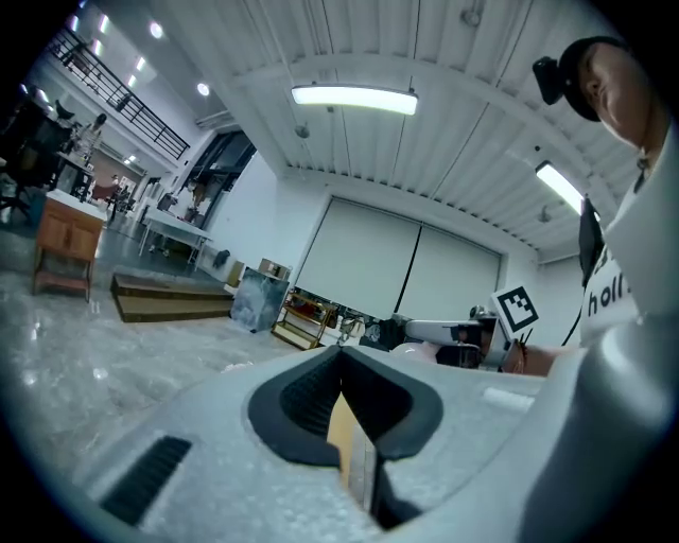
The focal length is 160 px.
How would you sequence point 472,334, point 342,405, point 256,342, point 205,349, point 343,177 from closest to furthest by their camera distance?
point 472,334
point 342,405
point 205,349
point 256,342
point 343,177

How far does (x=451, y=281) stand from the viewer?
245.1 centimetres

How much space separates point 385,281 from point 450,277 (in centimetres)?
117.3

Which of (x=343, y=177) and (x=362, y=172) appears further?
(x=343, y=177)

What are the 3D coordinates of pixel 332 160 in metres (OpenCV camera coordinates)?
(-0.131, -1.802, 2.452)

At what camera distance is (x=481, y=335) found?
0.15 metres

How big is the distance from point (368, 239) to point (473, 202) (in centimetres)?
187.2

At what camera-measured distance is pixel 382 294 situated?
2.57 metres

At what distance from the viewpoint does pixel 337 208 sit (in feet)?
9.73

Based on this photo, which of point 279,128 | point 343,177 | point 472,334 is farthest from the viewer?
point 343,177

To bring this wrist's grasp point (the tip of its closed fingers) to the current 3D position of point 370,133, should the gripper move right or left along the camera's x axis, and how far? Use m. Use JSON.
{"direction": "right", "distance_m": 0.383}

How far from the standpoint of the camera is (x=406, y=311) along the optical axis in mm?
2460

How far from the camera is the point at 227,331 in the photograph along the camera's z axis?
164.6 cm

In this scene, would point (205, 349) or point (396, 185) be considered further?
point (396, 185)

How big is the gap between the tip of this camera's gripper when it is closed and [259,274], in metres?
2.28

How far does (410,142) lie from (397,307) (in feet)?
7.85

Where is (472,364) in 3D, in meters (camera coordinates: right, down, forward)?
(0.177, 0.132, 0.157)

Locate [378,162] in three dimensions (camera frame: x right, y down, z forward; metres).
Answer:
(0.579, -1.573, 2.163)

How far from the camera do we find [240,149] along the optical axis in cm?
398.6

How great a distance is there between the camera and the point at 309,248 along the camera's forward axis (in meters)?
2.81

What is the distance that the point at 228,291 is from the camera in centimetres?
255.7

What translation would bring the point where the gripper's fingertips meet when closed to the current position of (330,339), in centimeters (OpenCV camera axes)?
(-15.8, 108.8, 219.8)

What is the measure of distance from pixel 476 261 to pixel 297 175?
3.88 meters

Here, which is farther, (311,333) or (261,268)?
(261,268)

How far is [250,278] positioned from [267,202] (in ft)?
5.71

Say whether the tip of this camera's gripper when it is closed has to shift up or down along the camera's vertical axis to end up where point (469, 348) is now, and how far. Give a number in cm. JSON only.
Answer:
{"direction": "down", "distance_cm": 5.5}

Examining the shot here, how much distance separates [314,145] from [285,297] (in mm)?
2528
